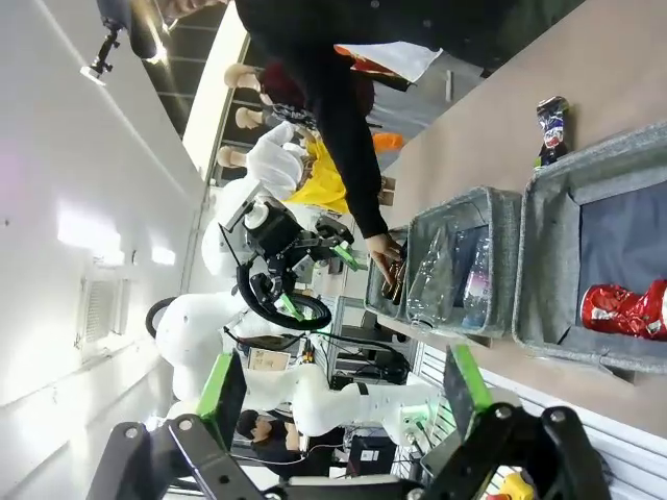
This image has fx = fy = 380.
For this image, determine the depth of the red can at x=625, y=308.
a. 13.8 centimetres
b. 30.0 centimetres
b
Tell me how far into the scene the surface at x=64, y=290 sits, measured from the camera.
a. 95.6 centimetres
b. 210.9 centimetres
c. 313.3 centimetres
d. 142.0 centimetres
b
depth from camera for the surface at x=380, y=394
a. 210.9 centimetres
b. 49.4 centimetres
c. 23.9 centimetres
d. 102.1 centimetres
d
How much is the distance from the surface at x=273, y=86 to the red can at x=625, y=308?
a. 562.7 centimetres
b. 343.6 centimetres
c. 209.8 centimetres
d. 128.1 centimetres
c
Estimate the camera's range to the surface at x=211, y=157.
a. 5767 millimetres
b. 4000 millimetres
a
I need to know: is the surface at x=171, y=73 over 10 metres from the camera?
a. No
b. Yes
a
